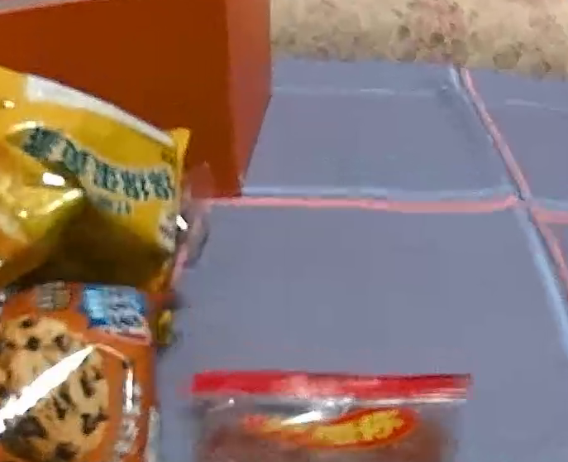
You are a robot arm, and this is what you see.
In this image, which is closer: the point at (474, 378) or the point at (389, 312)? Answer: That's the point at (474, 378).
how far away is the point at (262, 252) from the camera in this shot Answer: About 0.256 metres.
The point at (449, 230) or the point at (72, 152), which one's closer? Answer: The point at (72, 152) is the nearer one.
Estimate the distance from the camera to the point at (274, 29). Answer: Maybe 0.818 metres.
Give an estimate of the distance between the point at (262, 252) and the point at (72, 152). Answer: Best guess: 0.097 metres.
